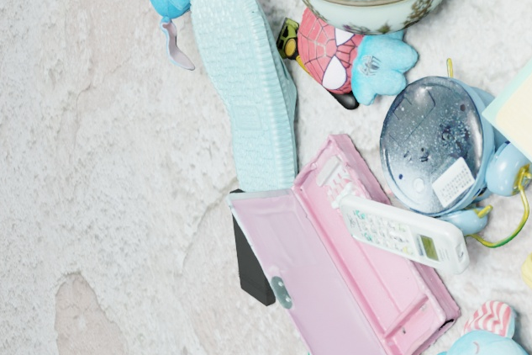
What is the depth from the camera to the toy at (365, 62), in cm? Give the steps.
Edge pixels: (297, 34), (416, 63)
Physical span across the view ≈ 11.8 cm
Span in the image = sqrt((416 - 297)^2 + (63 - 34)^2) = 122 px
Focal length ≈ 770 px
Distance = focal length * physical span / span in the image = 770 * 11.8 / 122 = 74.5 cm
